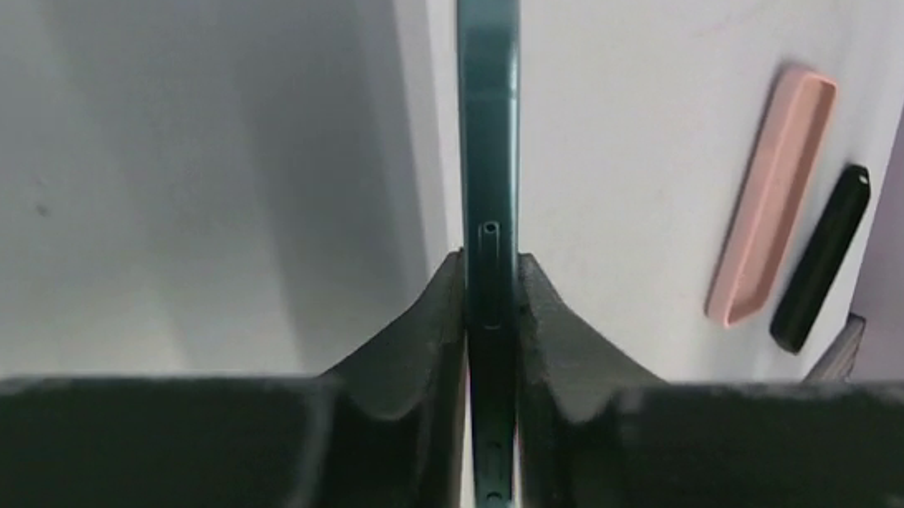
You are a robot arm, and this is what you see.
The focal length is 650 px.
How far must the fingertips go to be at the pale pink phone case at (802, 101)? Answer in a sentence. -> The pale pink phone case at (802, 101) is located 0.288 meters from the end effector's fingertips.
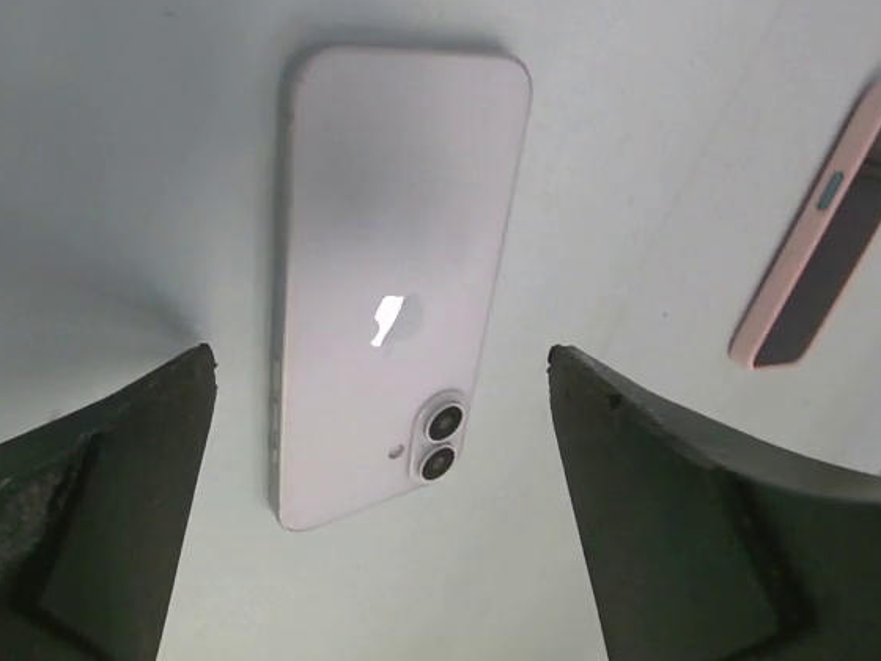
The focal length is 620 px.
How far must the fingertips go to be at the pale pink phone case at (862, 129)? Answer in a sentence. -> The pale pink phone case at (862, 129) is located 0.273 meters from the end effector's fingertips.
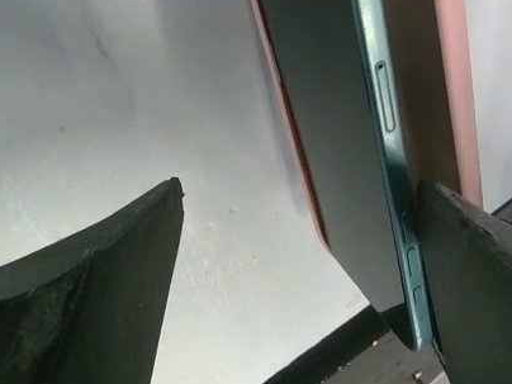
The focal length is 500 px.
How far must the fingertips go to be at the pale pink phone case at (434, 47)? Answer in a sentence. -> The pale pink phone case at (434, 47) is located 0.057 meters from the end effector's fingertips.
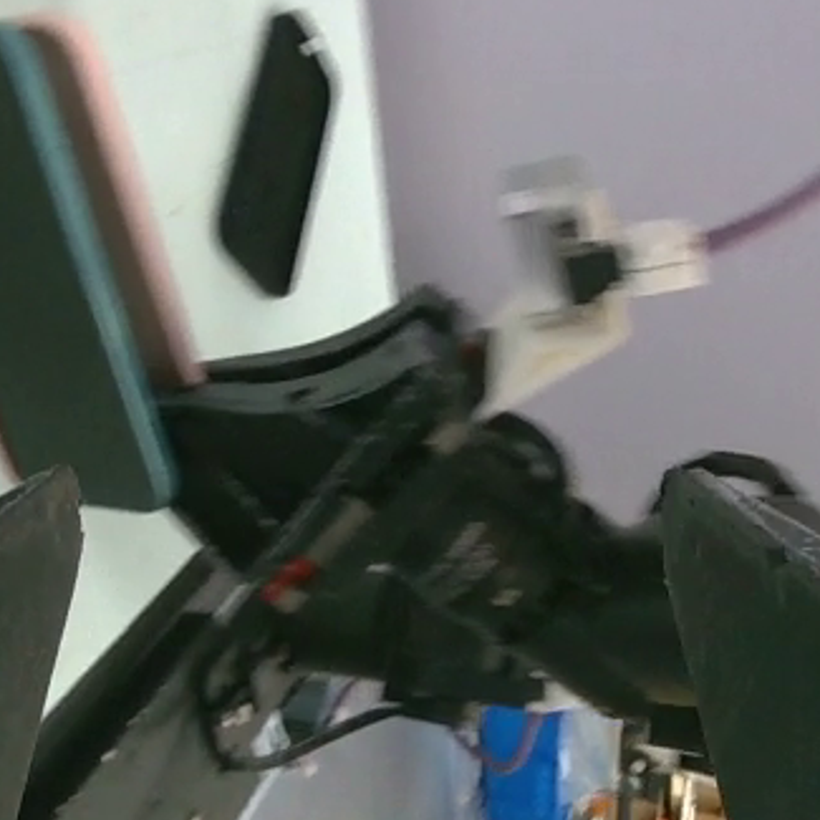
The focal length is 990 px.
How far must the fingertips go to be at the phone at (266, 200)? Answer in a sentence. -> The phone at (266, 200) is located 0.398 meters from the end effector's fingertips.
